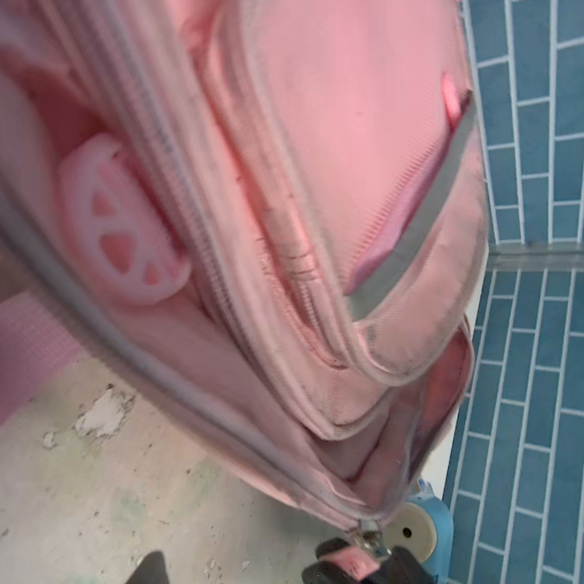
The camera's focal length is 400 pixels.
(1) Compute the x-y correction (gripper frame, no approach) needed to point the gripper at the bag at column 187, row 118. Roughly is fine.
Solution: It needs 2 centimeters left and 9 centimeters up.
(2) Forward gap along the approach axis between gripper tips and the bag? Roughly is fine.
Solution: 4 centimeters more.
